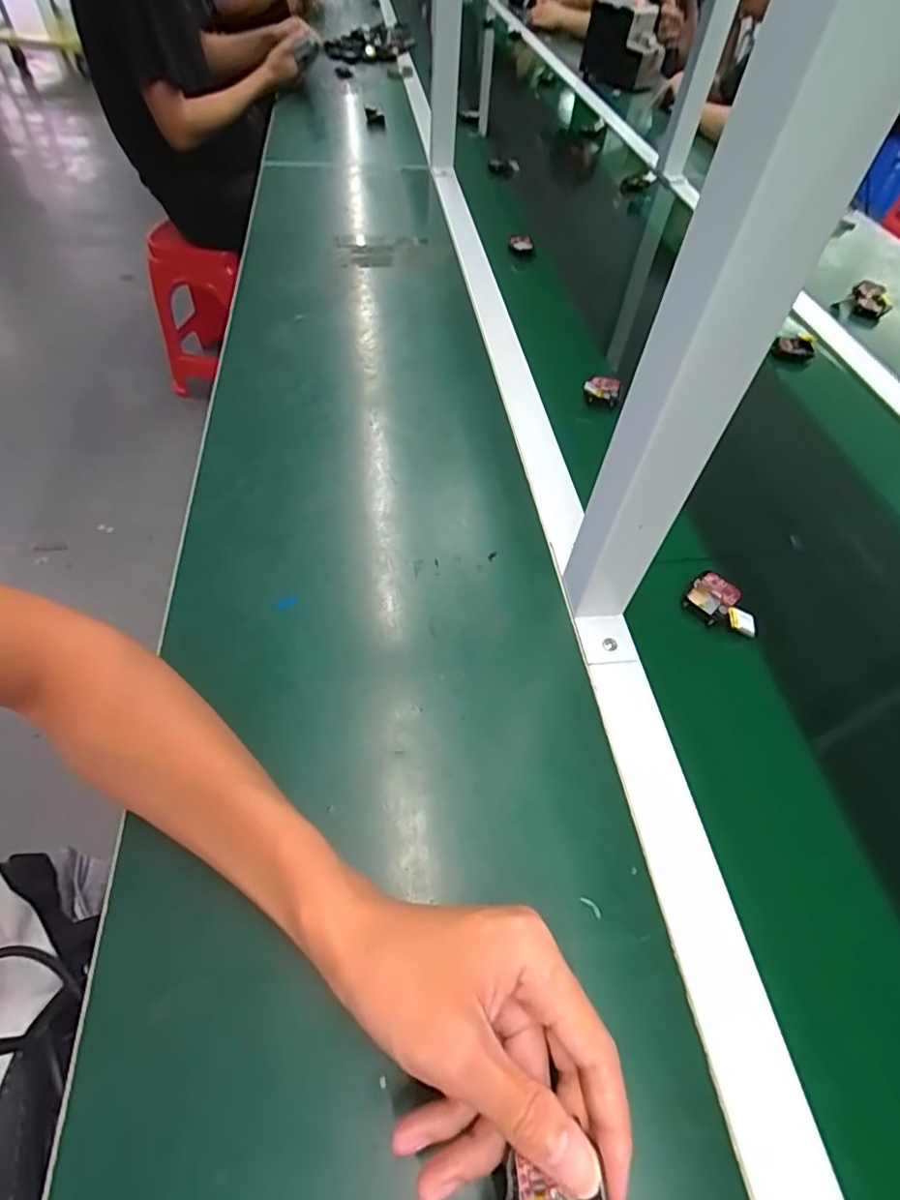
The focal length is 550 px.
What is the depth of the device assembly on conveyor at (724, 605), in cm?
42.9
